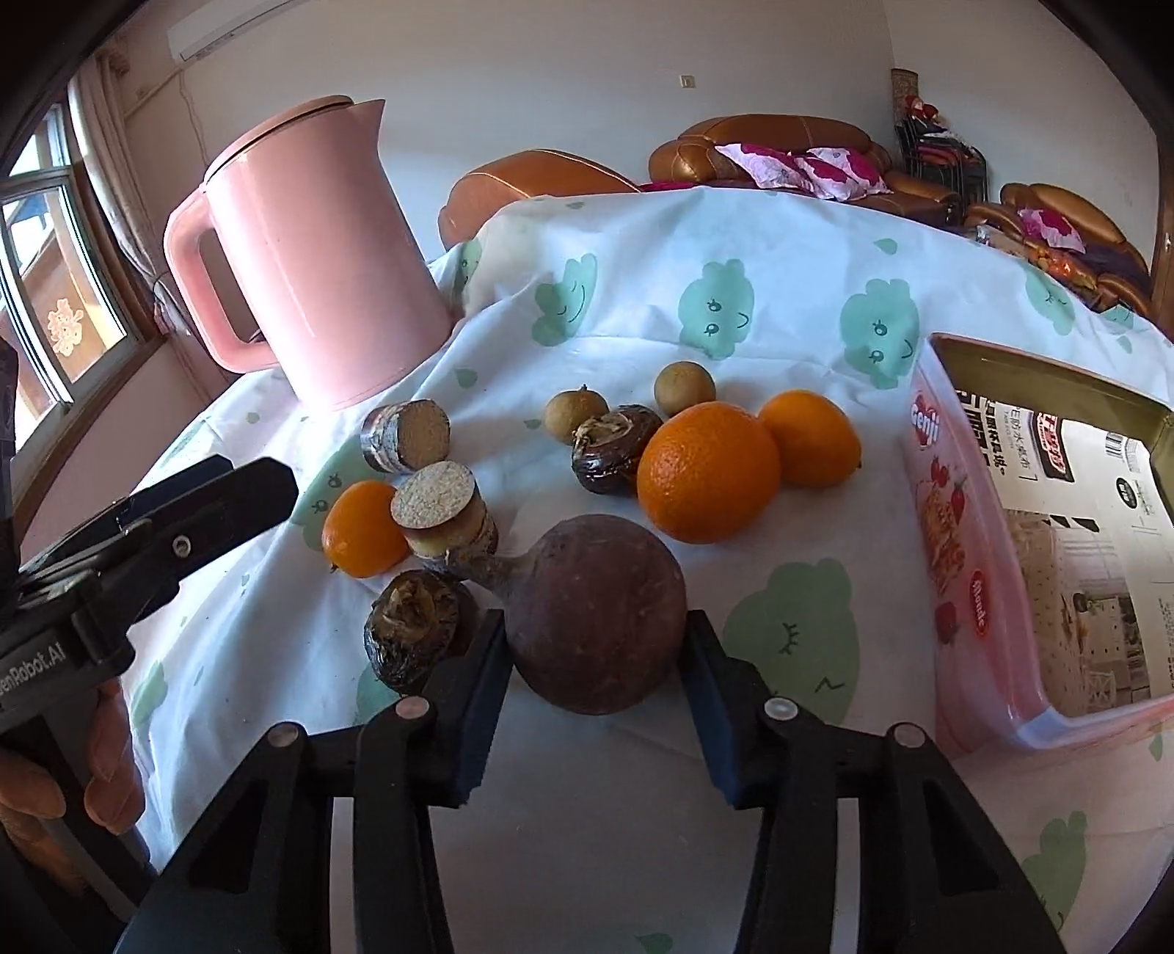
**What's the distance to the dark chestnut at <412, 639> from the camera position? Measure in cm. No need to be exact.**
12 centimeters

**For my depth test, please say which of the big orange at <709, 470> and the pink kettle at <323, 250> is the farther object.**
the pink kettle

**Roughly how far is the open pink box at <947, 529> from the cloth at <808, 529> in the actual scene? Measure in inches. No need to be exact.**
2 inches

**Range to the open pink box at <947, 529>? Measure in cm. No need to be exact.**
11 centimeters

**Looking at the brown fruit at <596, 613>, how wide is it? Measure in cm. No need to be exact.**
4 centimeters

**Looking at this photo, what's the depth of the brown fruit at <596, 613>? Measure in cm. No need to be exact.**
9 centimeters

